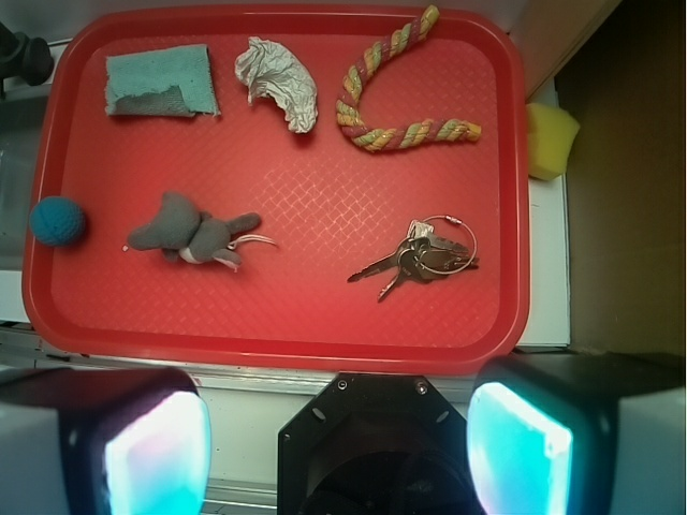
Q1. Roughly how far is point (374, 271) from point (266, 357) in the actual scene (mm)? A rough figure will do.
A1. 110 mm

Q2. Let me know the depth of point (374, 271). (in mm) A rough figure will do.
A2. 293 mm

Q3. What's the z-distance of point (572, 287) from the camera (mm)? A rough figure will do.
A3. 297 mm

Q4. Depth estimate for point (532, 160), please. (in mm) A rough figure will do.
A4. 293 mm

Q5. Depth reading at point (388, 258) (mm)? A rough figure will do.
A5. 294 mm

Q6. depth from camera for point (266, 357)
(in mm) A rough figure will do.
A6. 277 mm

